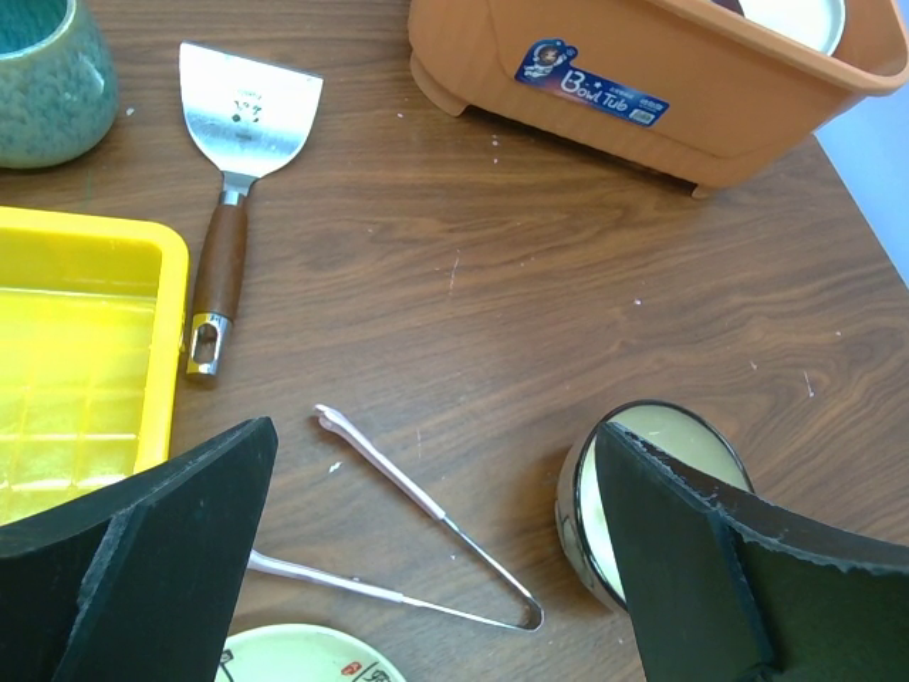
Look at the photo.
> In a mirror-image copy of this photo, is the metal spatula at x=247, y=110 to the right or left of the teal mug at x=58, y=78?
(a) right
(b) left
b
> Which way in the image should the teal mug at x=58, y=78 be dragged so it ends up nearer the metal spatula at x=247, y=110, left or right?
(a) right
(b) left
a
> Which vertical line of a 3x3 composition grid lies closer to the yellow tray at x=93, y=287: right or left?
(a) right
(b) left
b
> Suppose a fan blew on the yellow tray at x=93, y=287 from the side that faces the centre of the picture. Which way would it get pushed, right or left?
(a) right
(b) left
b
